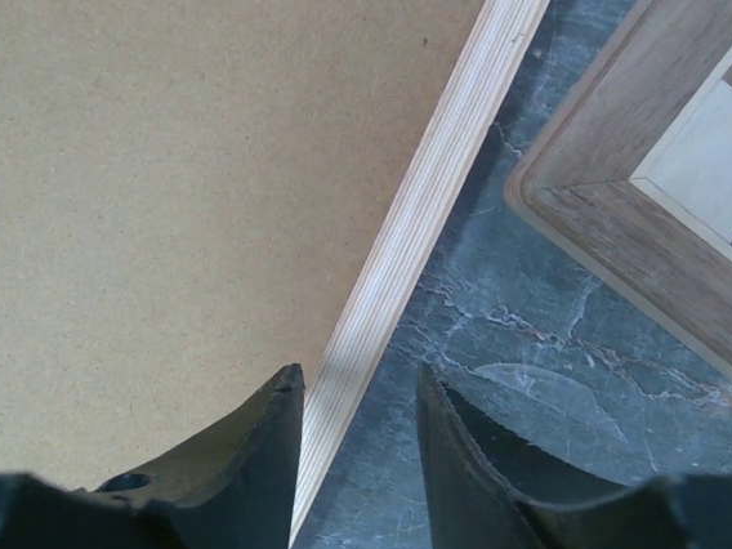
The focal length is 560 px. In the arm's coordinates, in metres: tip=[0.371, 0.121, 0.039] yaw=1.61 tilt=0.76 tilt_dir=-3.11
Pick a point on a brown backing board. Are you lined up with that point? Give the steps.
Brown backing board: pixel (572, 192)
Going straight down, the gripper lands at: (358, 357)
Error right in the image ≈ 0.056 m
Error up in the image ≈ 0.049 m
Image right, in the arm's axes = (cos(yaw), sin(yaw)) = (cos(1.61), sin(1.61)) = (-0.039, 0.999)
Image up, in the arm's axes = (-sin(yaw), cos(yaw)) = (-0.999, -0.039)
Move = error right · image right + error up · image up = 0.056 · (-0.039, 0.999) + 0.049 · (-0.999, -0.039) = (-0.051, 0.054) m
Target = tip + move = (0.371, 0.121) + (-0.051, 0.054) = (0.320, 0.175) m
Length of the move = √((-0.051)² + 0.054²) = 0.074 m
Lined up (within 0.02 m)? 0.074 ≥ 0.02, so no
